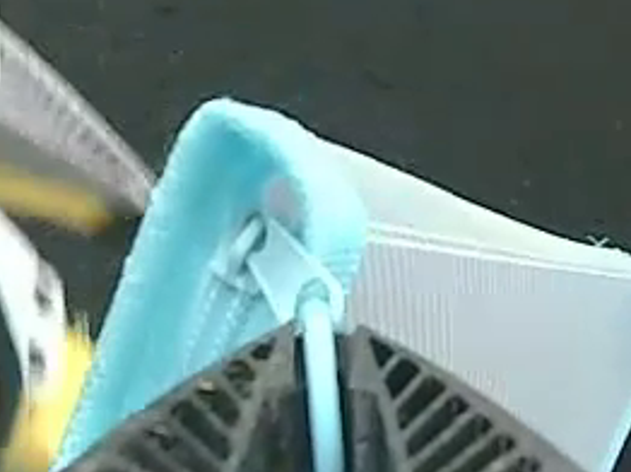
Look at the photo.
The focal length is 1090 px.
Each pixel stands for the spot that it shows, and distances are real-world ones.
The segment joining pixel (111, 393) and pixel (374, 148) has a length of 8.9 inches.
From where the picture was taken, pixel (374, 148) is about 14.8 inches away.
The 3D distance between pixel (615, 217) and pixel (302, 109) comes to 4.7 inches.
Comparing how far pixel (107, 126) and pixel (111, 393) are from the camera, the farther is pixel (107, 126).
